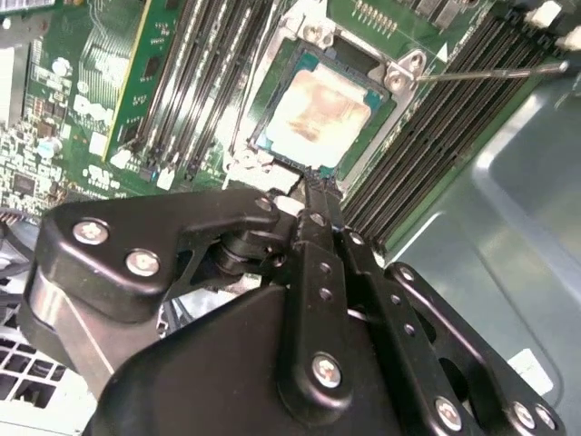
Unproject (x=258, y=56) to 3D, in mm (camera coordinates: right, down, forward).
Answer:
(-14, -75, 169)

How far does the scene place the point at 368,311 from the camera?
94mm

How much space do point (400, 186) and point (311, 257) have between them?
0.438 ft

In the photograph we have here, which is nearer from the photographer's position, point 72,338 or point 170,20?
point 72,338

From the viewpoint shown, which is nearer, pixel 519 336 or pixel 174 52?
pixel 519 336

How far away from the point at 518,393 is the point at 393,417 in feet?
0.130

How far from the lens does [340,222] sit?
0.445ft

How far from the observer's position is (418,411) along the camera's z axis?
6.5 centimetres

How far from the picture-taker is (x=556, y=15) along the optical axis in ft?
0.482

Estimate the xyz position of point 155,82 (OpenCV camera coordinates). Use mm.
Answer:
(-62, -63, 168)

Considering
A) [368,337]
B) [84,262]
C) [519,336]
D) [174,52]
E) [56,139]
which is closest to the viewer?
[84,262]

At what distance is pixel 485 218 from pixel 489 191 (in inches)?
0.63

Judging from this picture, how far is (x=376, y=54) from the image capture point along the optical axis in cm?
16.8

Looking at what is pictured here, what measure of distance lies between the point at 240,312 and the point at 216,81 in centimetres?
13.4

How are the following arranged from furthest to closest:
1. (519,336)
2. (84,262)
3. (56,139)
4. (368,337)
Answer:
(56,139), (519,336), (368,337), (84,262)

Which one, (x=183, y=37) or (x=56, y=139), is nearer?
(x=183, y=37)

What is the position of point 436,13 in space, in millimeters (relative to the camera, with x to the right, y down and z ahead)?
(65, -90, 158)

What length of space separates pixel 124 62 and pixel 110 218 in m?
0.127

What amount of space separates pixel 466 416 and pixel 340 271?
0.136 ft

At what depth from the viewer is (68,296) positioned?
0.216 feet

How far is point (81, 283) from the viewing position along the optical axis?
65 millimetres

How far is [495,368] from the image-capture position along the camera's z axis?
0.091 m

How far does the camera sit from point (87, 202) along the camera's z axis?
7.5cm
